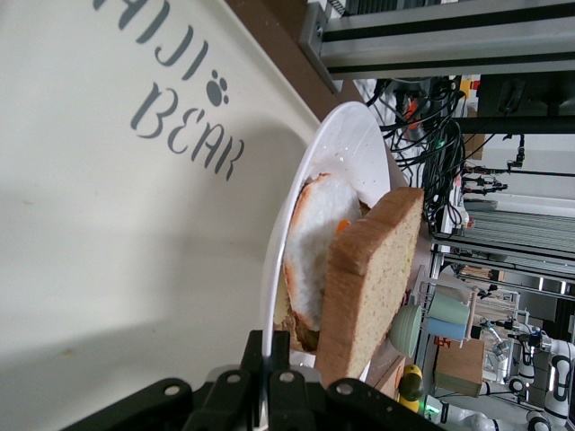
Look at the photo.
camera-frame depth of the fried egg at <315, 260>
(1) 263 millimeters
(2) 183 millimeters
(2) 183 millimeters
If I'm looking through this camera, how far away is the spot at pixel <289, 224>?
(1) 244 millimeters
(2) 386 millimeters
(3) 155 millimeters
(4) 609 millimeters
(3) 155 millimeters
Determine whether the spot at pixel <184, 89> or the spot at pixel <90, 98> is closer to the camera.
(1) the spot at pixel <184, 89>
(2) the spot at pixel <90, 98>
(2) the spot at pixel <90, 98>
